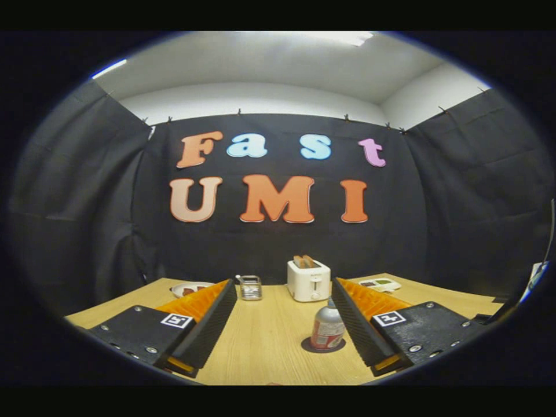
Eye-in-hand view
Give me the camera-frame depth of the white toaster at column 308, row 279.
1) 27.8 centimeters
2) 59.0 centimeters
2)
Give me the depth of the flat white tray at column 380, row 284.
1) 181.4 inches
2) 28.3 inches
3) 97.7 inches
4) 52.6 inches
2)
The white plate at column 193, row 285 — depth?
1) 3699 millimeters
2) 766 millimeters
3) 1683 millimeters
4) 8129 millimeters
2)
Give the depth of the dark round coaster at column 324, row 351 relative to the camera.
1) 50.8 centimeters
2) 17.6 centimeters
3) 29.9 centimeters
3)
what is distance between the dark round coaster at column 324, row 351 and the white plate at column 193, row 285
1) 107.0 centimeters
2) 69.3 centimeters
2)
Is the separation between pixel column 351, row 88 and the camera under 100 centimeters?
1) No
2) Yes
1)
